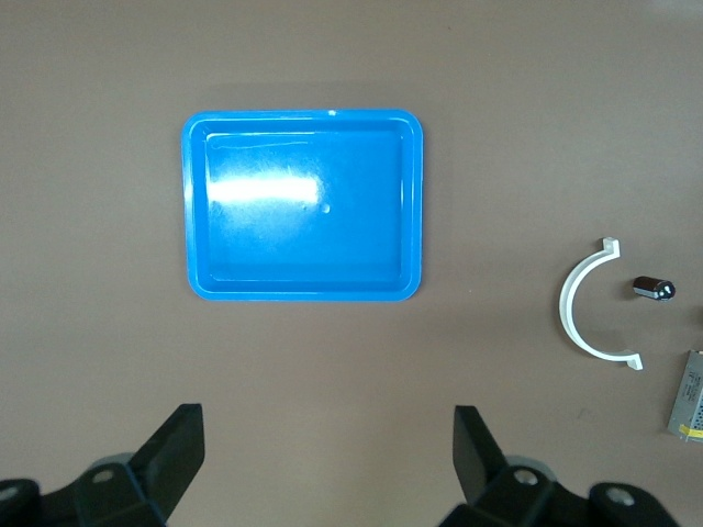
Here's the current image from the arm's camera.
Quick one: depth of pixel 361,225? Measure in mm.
Maybe 621 mm.
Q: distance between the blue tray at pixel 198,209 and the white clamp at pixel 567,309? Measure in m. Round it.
Somewhere around 0.55 m.
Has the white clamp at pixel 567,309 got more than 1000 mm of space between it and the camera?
no
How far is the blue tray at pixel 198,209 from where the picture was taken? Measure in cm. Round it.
Maybe 61 cm.
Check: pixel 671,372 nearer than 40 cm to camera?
no
